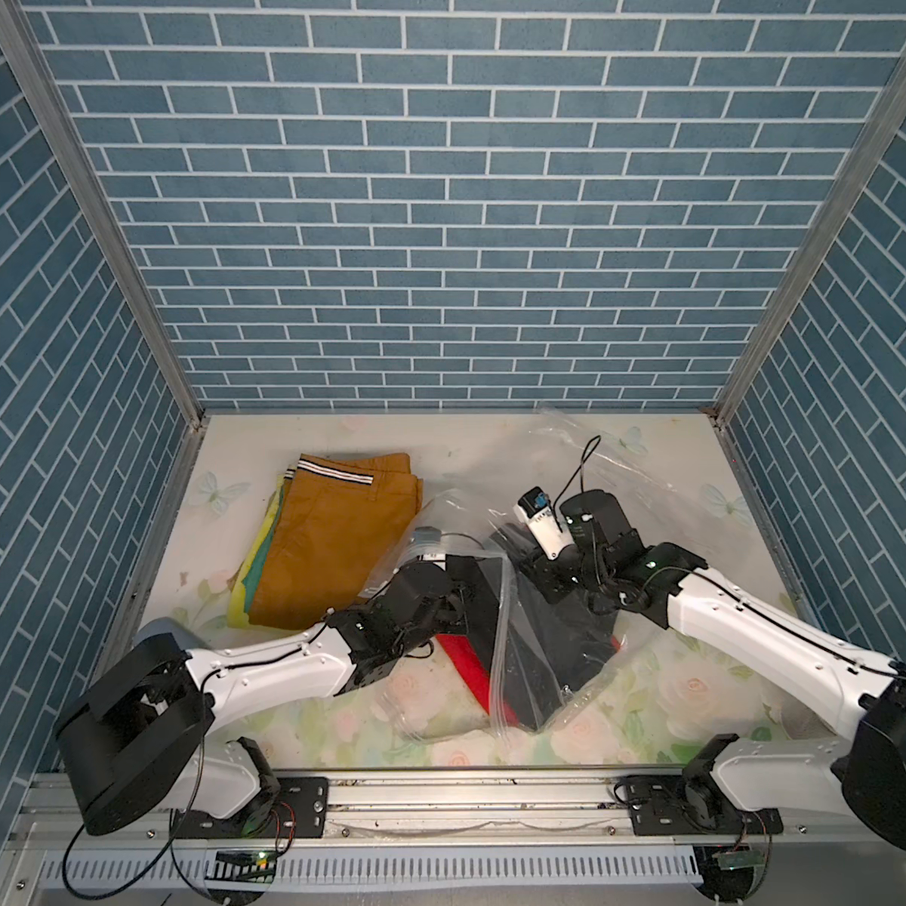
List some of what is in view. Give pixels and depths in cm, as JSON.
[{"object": "aluminium base rail", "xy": [409, 824], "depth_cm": 74.4}]
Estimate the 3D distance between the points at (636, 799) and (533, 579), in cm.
32.3
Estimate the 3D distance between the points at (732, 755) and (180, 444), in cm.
115.0
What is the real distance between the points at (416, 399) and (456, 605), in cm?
68.3
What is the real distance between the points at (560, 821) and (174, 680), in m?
0.56
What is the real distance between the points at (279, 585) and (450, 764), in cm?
36.2
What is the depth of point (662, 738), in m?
0.82
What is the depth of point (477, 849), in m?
0.73
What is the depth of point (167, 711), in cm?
42.9
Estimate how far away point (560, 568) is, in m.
0.73
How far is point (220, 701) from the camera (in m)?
0.46
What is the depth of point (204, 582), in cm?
96.7
